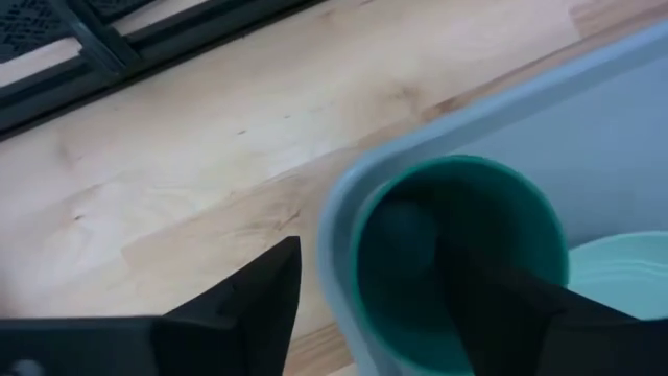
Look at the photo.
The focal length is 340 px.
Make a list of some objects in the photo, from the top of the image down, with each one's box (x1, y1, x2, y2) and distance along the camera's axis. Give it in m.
- black plastic basket: [0, 0, 323, 140]; 0.201 m
- gray plastic tray: [318, 21, 668, 376]; 0.230 m
- light green plate: [568, 232, 668, 320]; 0.218 m

